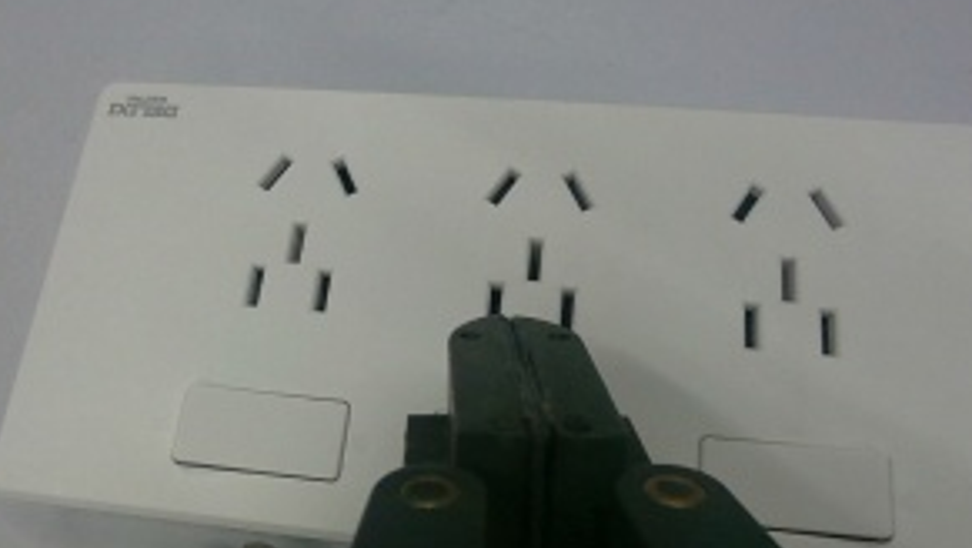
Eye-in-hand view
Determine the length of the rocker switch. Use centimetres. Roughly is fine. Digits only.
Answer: 3
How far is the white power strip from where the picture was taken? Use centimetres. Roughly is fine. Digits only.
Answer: 13
